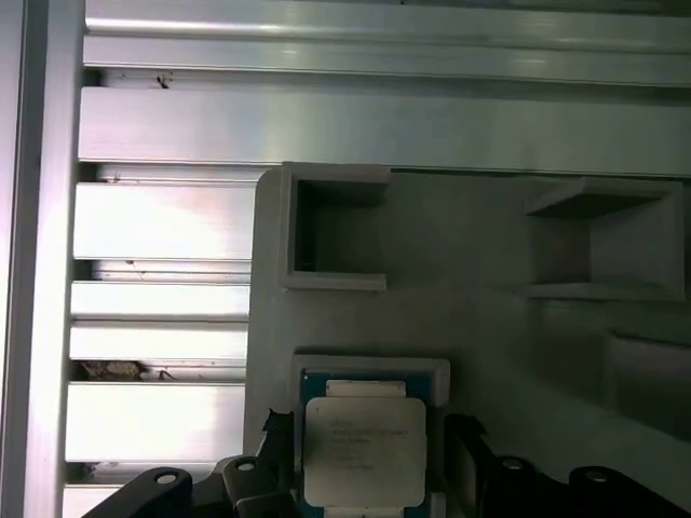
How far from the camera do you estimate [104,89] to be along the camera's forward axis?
0.569ft

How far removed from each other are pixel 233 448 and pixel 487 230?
0.434ft

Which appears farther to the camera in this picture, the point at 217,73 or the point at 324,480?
the point at 217,73

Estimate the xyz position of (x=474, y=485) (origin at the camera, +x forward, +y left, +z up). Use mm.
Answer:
(116, -36, -60)

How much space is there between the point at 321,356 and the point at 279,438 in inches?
1.37

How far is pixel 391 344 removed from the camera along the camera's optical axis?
166mm

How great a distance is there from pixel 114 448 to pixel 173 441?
23mm

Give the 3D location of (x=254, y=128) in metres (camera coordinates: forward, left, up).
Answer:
(0.175, 0.037, 0.056)

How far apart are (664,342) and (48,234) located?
0.780 feet

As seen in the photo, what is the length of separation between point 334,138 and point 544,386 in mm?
130

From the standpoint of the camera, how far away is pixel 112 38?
17.5 cm

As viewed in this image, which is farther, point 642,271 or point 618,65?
point 618,65

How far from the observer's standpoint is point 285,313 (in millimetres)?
165

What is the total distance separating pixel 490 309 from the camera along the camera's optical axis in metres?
0.17

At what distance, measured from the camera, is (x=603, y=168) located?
0.587ft

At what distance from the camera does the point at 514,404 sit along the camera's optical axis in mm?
167

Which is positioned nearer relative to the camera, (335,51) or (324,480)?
(324,480)

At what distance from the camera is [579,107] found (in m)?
0.18

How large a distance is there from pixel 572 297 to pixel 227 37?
6.60 inches

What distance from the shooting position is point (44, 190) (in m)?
0.17

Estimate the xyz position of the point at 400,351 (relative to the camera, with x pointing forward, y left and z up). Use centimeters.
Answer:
(16.6, -2.2, -3.3)
